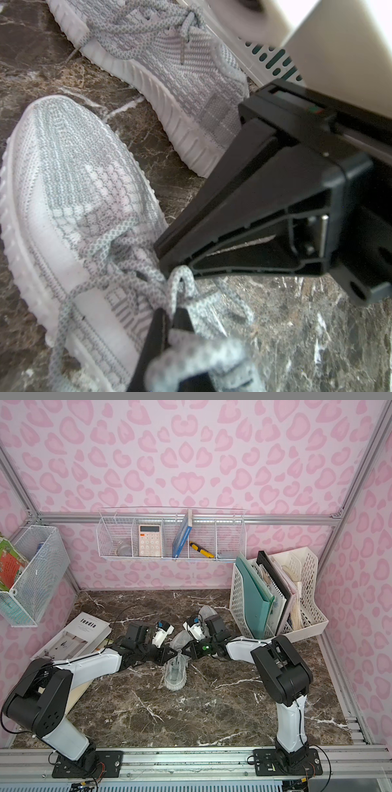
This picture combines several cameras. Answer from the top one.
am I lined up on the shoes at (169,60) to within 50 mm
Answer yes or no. No
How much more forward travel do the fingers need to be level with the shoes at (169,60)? Approximately 125 mm
